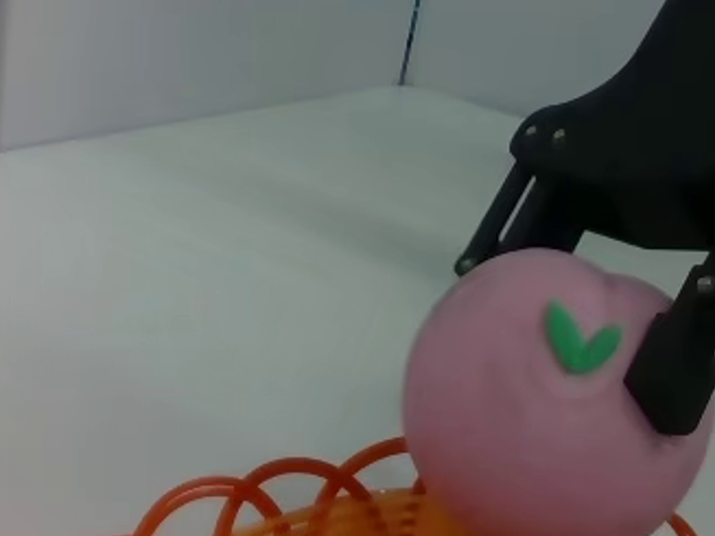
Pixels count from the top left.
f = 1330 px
Query: What's the depth of point x=141, y=226 in this frame?
Result: 54.8 centimetres
Query: If I'm looking through this camera, how far away is point x=116, y=138?
Result: 65.5 centimetres
Query: Nearer to camera: point x=14, y=82, or point x=36, y=250?
Result: point x=36, y=250
Query: How far is point x=141, y=226 from point x=66, y=368?
Result: 14.0 centimetres
